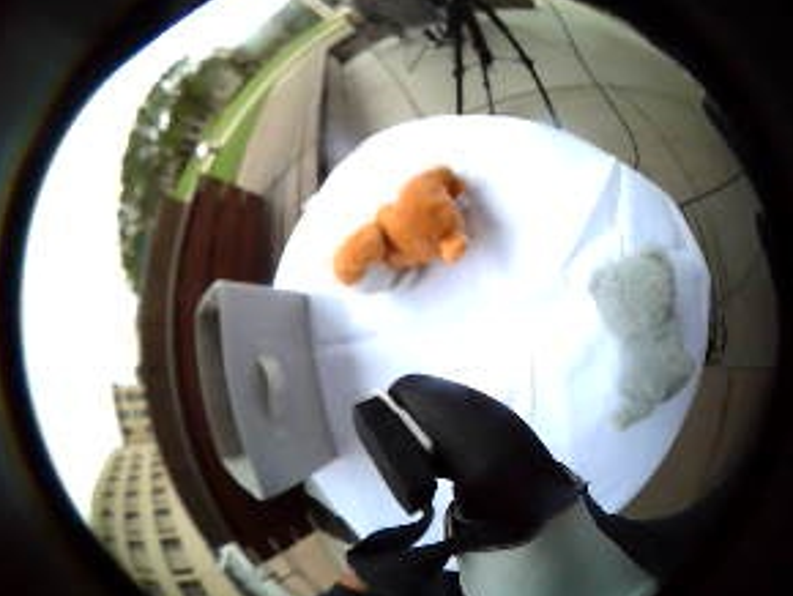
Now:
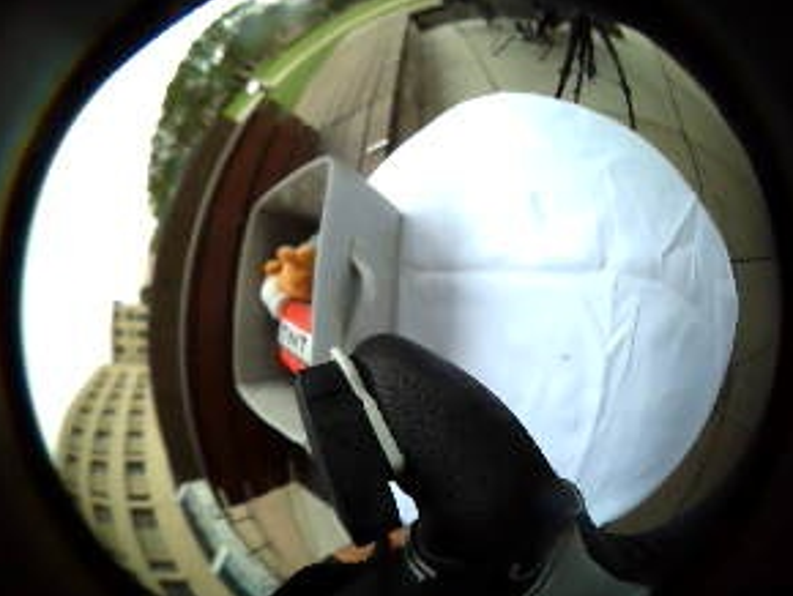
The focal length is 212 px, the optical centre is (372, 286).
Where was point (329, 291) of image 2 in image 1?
[234, 394]
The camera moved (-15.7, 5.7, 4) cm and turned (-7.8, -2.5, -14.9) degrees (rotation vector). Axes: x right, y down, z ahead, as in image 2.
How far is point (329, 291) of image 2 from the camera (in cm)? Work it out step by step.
Match in image 1: (234, 394)
Lens distortion: too large to triangulate
Estimated depth ≈ 21.5 cm
